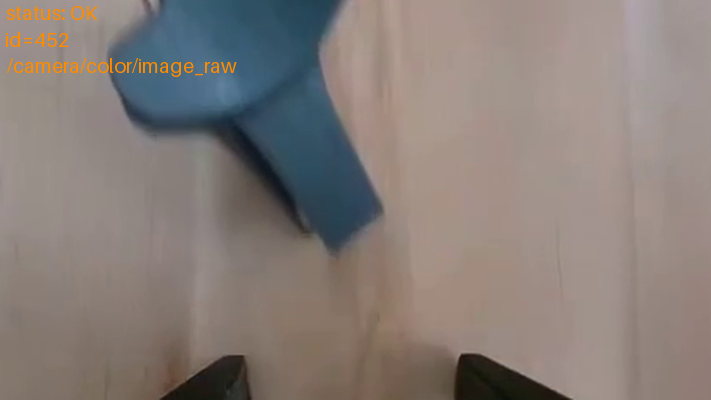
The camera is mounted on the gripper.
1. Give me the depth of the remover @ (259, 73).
9.9 cm
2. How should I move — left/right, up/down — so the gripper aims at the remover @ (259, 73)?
1.9 cm to the left and 5.5 cm up
